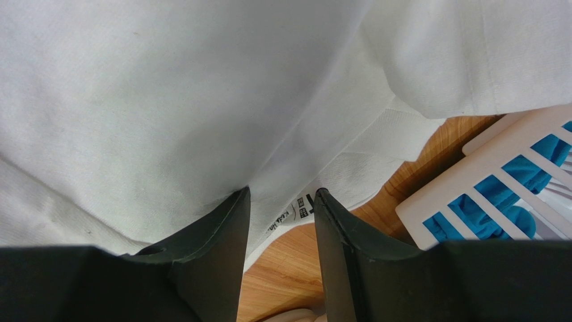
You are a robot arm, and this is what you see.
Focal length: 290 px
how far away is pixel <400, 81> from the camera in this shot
Around 5 inches.
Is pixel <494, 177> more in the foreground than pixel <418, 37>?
nope
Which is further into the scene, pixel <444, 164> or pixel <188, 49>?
Pixel <444, 164>, I'd say.
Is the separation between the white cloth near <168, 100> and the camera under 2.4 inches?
nope
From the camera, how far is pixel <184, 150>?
Its depth is about 5 inches.
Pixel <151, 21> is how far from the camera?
3 inches.
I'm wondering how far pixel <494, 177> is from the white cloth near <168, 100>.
Just about 8 inches.
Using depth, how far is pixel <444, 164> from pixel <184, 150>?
Looks like 8 inches.
